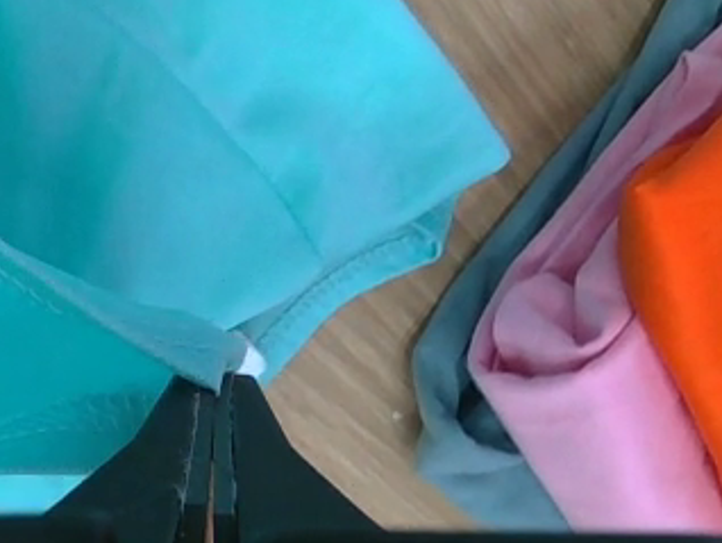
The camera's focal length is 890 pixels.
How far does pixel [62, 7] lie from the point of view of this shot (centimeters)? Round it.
24 cm
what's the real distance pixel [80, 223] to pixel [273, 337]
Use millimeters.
72 mm
